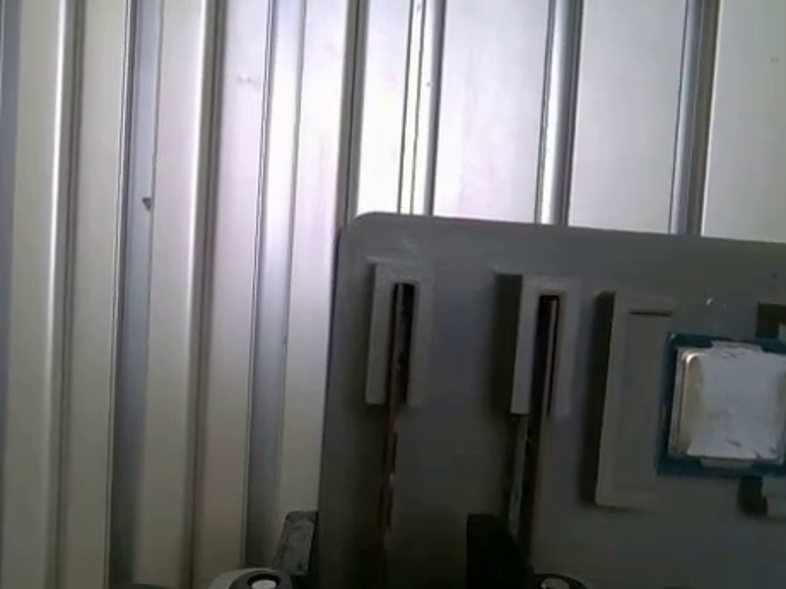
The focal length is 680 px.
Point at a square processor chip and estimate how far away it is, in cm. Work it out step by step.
Position in the image: (728, 390)
Endpoints: (725, 475), (735, 340)
Size in the image = √((735 − 725)² + (475 − 340)²) = 135 px
Real size ≈ 3.6 cm
Distance from the camera = focal length × real size ÷ size in the image = 680 × 3.6 ÷ 135 = 18.1 cm
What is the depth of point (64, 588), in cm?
19.6
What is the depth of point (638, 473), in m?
0.179
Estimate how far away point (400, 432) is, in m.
0.188
